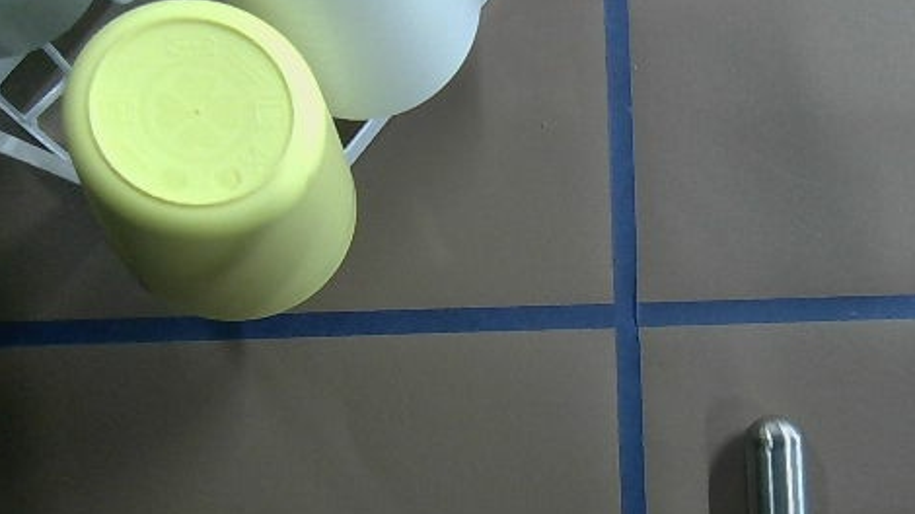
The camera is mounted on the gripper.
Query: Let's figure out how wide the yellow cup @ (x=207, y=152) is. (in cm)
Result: About 5.8 centimeters.
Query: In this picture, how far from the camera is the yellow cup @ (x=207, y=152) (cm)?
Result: I'd estimate 20.7 centimeters.
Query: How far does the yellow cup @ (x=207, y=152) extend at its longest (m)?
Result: It's about 0.092 meters long.
